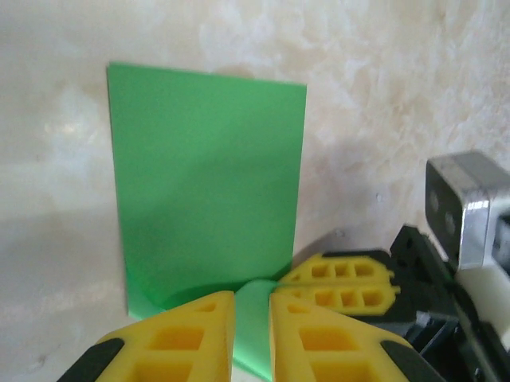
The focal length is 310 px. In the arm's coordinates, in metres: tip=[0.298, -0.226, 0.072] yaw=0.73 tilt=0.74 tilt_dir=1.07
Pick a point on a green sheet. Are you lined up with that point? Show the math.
Green sheet: at (208, 143)
Spot straight below the gripper: (165, 248)
Error right in the image ≈ 0.022 m
Error up in the image ≈ 0.044 m
Image right, in the arm's axes = (cos(yaw), sin(yaw)) = (cos(0.73), sin(0.73)) = (0.745, 0.667)
Image up, in the arm's axes = (-sin(yaw), cos(yaw)) = (-0.667, 0.745)
Move = error right * image right + error up * image up = 0.022 * (0.745, 0.667) + 0.044 * (-0.667, 0.745) = (-0.013, 0.047) m
Goal = tip + move = (0.298, -0.226) + (-0.013, 0.047) = (0.285, -0.179) m
Distance to move = sqrt((-0.013)^2 + 0.047^2) = 0.049 m
Lined up (within 0.02 m)? 0.049 >= 0.02, so no
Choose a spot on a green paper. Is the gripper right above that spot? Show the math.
Green paper: at (252, 350)
Spot straight below the gripper: (165, 248)
Error right in the image ≈ 0.034 m
Error up in the image ≈ -0.057 m
Image right, in the arm's axes = (cos(yaw), sin(yaw)) = (cos(0.73), sin(0.73)) = (0.745, 0.667)
Image up, in the arm's axes = (-sin(yaw), cos(yaw)) = (-0.667, 0.745)
Move = error right * image right + error up * image up = 0.034 * (0.745, 0.667) + (-0.057) * (-0.667, 0.745) = (0.063, -0.020) m
Goal = tip + move = (0.298, -0.226) + (0.063, -0.020) = (0.361, -0.246) m
Distance to move = sqrt(0.063^2 + (-0.020)^2) = 0.066 m
Lined up (within 0.02 m)? 0.066 >= 0.02, so no
